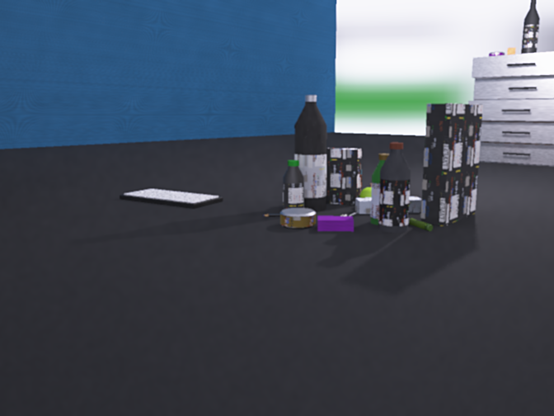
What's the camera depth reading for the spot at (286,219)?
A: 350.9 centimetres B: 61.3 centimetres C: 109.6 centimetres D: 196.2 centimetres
C
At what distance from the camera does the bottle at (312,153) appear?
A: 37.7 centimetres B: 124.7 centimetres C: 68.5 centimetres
B
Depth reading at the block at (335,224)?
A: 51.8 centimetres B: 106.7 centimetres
B
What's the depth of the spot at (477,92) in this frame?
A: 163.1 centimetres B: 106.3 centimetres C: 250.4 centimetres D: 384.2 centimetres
C
